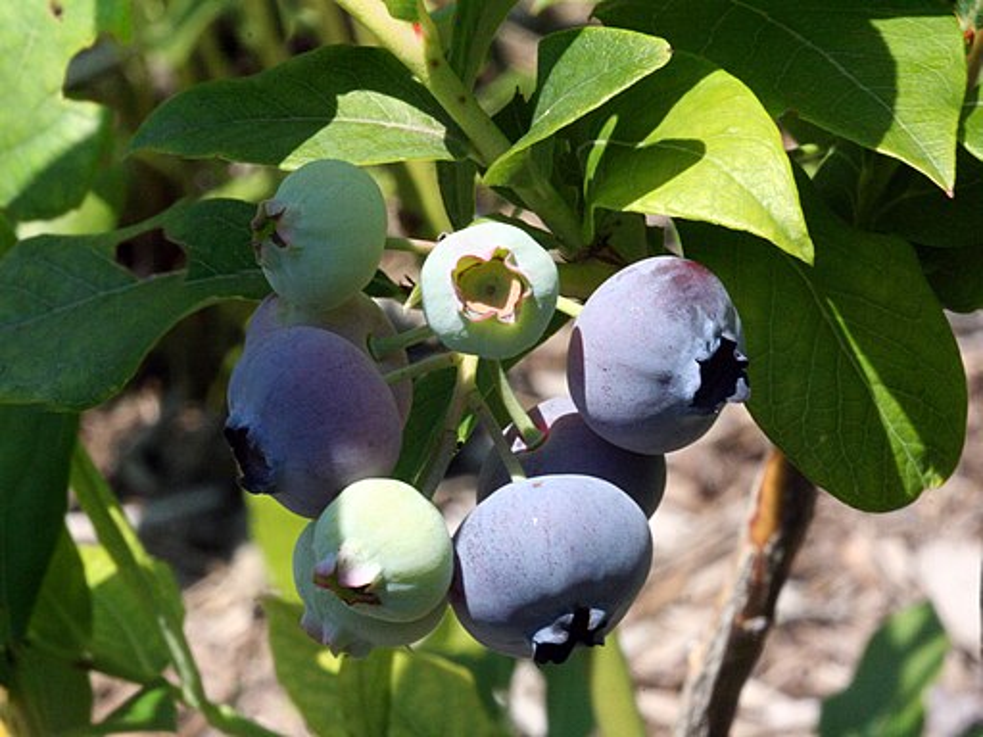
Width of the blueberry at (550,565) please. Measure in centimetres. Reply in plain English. Edge to edge, the blueberry at (550,565) spans 1.6 cm.
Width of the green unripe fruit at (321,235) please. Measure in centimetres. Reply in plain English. Edge to edge, the green unripe fruit at (321,235) spans 1.0 cm.
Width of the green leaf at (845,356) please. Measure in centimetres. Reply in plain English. Edge to edge, the green leaf at (845,356) spans 1.9 cm.
